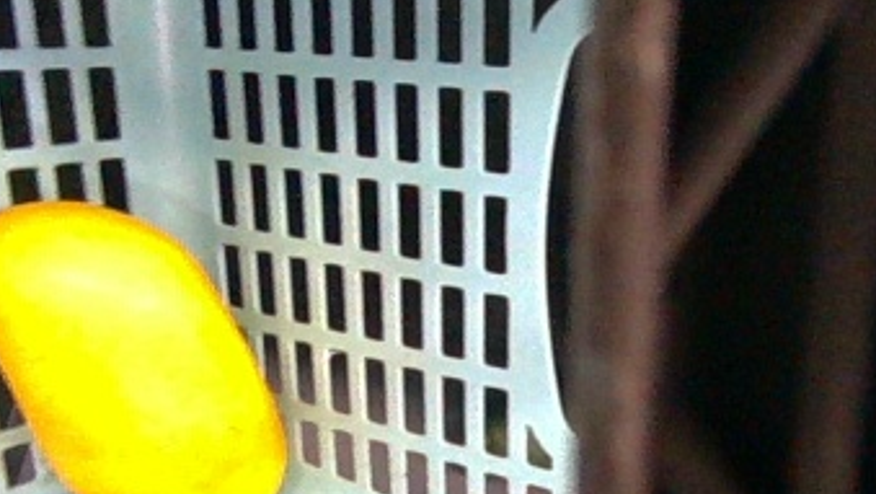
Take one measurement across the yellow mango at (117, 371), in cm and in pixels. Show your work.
Actual size ≈ 5.8 cm
Endpoints: (25, 419), (231, 312)
Apparent size = √((231 − 25)² + (419 − 312)²) = 232 px
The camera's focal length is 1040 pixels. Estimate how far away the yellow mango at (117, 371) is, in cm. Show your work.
Depth = focal length × actual size ÷ apparent size = 1040 × 5.8 ÷ 232 = 26.0 cm
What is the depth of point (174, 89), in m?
0.290
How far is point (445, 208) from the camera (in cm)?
28.0
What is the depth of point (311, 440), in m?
0.306
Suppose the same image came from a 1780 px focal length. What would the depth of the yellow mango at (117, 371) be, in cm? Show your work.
Depth = focal length × actual size ÷ apparent size = 1780 × 5.8 ÷ 232 = 44.5 cm
